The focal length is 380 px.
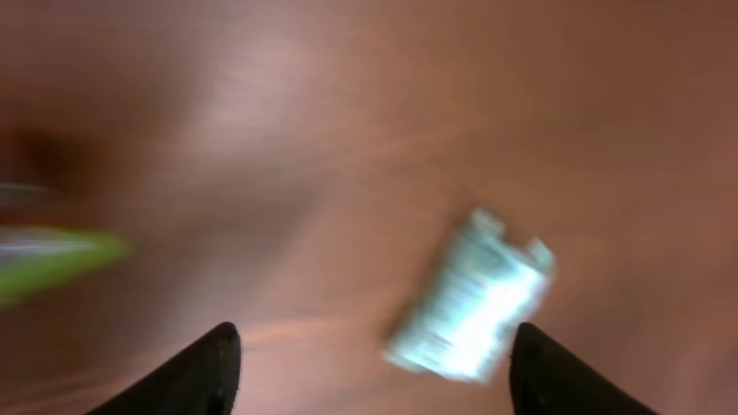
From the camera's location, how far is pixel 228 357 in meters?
0.088

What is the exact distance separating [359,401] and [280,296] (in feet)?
0.361

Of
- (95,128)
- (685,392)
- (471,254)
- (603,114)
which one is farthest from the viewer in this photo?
(685,392)

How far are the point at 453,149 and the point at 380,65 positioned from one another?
0.077m

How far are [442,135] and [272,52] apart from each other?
0.390ft

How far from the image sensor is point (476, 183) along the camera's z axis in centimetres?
27.7

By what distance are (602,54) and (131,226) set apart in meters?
0.347

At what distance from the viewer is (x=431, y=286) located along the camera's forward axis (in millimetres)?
281

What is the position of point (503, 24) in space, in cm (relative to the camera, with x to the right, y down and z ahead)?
(9.0, -12.3, 25.4)

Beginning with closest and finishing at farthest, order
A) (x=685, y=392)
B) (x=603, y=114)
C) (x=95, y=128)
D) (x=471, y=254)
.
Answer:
(x=95, y=128) < (x=471, y=254) < (x=603, y=114) < (x=685, y=392)

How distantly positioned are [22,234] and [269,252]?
114 mm

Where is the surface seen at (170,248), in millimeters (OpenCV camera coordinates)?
(-105, 22, 202)

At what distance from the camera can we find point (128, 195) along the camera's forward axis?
0.189 metres

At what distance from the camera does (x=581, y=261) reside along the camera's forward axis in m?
0.349

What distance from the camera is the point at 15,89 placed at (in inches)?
6.39

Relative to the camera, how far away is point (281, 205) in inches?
8.72

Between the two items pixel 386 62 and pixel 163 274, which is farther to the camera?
pixel 386 62

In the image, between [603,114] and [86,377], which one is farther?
[603,114]

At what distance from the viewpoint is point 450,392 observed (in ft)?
1.042

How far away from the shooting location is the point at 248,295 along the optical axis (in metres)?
0.226

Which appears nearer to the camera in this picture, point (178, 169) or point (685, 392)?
point (178, 169)

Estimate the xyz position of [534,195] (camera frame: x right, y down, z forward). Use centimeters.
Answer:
(13.2, -0.9, 30.4)

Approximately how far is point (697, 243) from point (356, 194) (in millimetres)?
428
